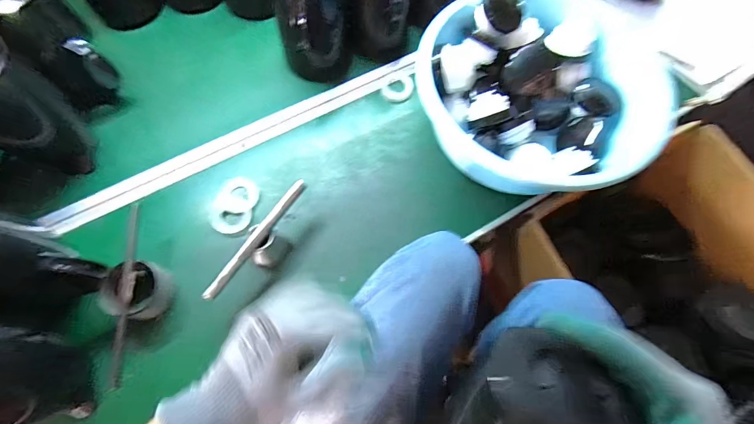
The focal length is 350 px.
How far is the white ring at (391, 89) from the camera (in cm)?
66.1
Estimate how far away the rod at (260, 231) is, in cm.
48.9
